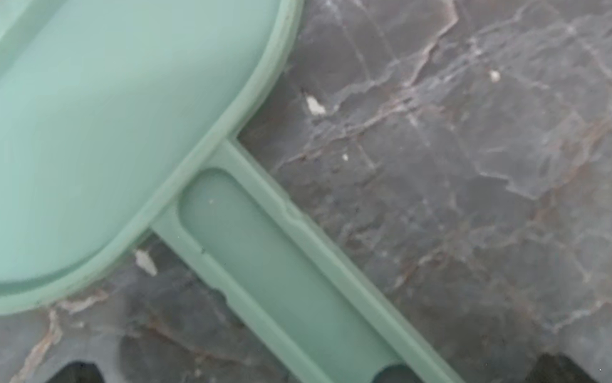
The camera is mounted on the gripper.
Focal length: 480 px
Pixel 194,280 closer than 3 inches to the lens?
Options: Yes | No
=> No
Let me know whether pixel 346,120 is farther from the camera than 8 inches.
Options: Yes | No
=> No
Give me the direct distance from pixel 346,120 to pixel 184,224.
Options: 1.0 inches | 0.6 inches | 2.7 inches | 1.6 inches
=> 1.6 inches
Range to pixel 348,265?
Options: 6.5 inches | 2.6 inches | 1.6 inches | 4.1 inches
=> 4.1 inches
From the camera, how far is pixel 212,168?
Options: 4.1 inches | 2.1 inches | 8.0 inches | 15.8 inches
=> 4.1 inches
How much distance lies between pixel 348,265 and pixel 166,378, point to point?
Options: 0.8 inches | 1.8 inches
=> 1.8 inches
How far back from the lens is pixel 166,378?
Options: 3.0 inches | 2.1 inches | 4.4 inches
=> 4.4 inches
